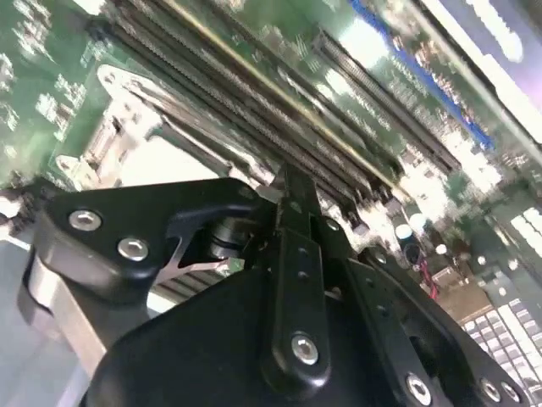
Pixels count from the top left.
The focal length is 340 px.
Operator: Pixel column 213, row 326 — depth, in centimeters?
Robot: About 6.7 centimeters.
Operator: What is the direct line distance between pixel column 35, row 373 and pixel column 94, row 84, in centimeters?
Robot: Just about 14.3 centimeters.
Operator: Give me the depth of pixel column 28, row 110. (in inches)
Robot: About 6.2 inches.
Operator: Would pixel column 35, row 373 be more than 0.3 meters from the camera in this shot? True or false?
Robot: False.
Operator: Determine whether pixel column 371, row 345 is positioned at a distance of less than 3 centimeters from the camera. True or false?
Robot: False.
